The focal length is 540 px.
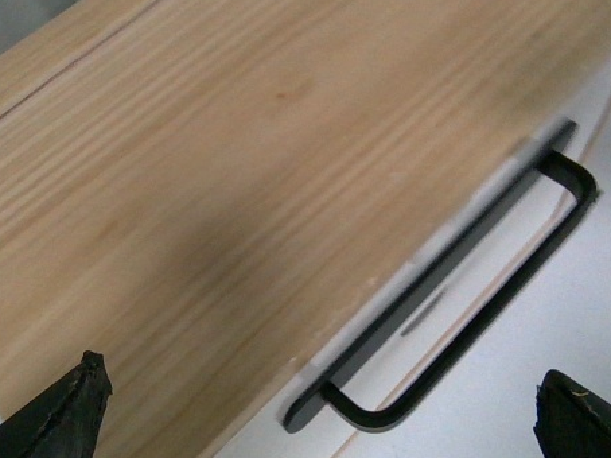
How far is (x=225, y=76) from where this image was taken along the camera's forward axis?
0.276 metres

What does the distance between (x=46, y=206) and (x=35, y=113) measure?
0.226ft

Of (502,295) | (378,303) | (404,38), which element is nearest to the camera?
(378,303)

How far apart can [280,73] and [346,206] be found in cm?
8.9

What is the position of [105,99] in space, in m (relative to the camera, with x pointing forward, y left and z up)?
(0.280, 0.106, 0.069)

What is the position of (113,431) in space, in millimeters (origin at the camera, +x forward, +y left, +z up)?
(182, 68, -71)

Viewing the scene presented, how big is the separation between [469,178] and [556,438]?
0.461 ft

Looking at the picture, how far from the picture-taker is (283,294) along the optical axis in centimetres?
20.4

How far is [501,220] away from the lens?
275 mm

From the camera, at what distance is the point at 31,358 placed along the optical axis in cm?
20.2

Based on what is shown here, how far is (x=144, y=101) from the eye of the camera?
27.4 cm

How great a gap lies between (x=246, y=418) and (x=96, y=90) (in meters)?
0.196

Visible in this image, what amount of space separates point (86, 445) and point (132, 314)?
0.122 m

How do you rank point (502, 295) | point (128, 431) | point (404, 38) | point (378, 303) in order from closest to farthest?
point (128, 431) < point (378, 303) < point (502, 295) < point (404, 38)

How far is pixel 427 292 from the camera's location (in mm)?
251

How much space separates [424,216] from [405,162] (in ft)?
0.092

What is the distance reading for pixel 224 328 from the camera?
199mm

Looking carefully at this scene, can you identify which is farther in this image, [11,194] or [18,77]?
[18,77]

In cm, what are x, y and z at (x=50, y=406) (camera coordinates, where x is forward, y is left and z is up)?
(7.9, 3.9, -2.7)

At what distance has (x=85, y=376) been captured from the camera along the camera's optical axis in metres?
0.087

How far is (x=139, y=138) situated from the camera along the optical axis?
26.0 centimetres
